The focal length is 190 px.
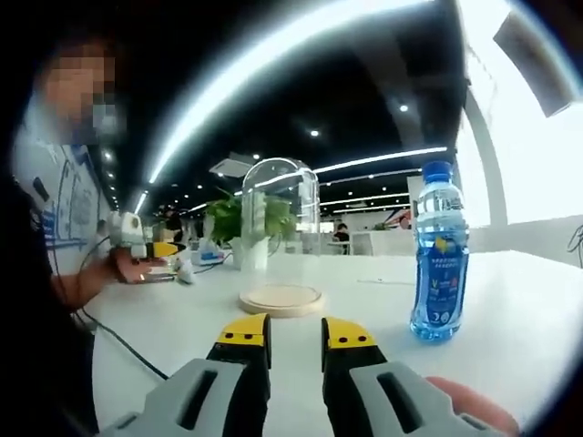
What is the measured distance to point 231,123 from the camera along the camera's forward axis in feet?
9.276

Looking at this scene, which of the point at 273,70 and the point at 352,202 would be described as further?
the point at 352,202

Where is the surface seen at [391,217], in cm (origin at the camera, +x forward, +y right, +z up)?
(501.2, 257.0, 21.3)

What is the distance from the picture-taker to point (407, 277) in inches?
18.77

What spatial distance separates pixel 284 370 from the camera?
0.140 metres

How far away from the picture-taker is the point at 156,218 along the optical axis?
4.688 m

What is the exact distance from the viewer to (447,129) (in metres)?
2.483

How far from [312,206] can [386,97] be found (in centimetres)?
286.9

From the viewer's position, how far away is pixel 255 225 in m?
0.326

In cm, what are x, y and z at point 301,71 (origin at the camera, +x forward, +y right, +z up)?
(187.9, 3.0, 193.4)

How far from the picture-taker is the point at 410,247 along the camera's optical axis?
134.8 centimetres

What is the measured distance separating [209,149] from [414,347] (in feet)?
13.970

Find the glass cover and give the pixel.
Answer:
(280, 235)

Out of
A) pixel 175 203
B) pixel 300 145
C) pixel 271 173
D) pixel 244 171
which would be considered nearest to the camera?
pixel 271 173

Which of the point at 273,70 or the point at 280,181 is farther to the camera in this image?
the point at 273,70

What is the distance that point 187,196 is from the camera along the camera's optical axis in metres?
5.201

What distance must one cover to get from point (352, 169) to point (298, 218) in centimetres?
454.0

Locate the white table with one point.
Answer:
(518,309)

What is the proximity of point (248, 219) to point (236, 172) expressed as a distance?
430.9cm
